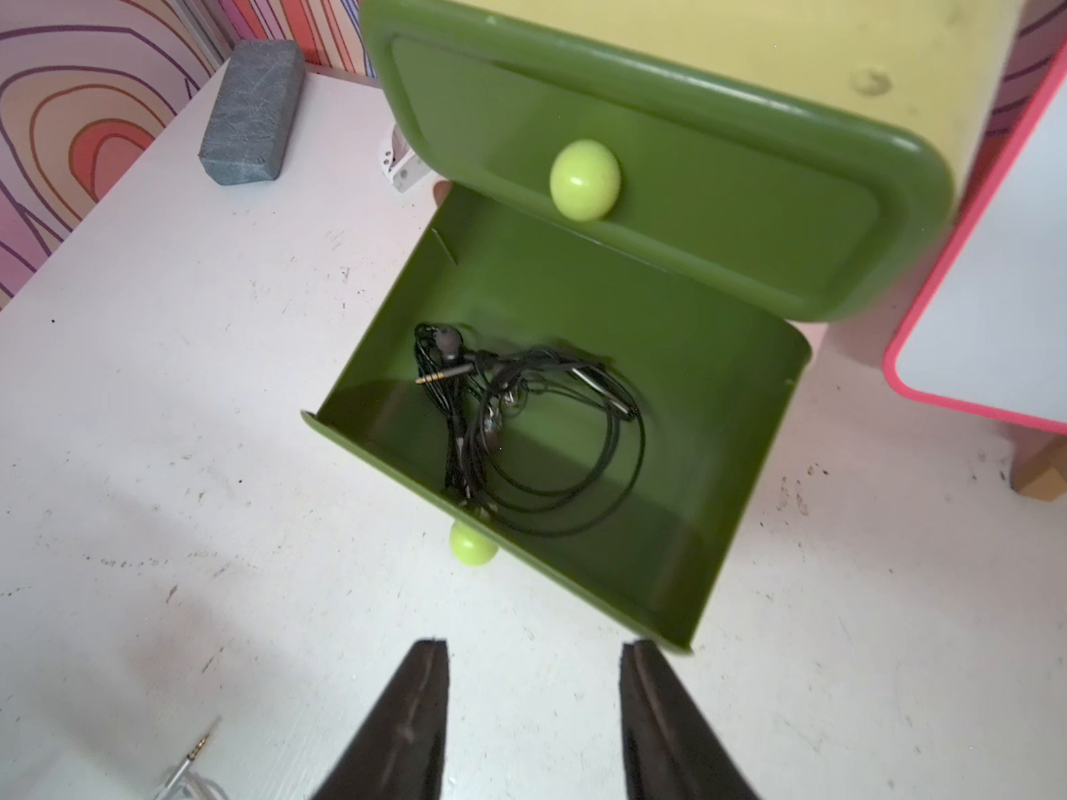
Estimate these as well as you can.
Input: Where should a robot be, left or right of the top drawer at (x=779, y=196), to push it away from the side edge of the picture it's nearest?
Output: Right
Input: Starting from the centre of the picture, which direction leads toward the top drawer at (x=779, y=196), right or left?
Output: Right
